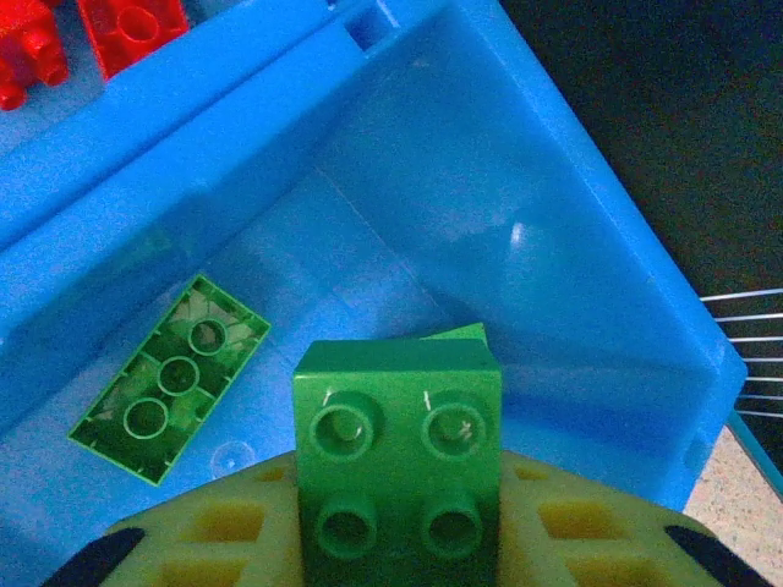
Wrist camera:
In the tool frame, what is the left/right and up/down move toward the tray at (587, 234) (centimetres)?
5.2 centimetres to the right, then 3.0 centimetres up
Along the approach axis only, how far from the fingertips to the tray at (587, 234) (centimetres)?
5.7 centimetres
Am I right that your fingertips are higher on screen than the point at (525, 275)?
no
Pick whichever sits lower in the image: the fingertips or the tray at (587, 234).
the fingertips
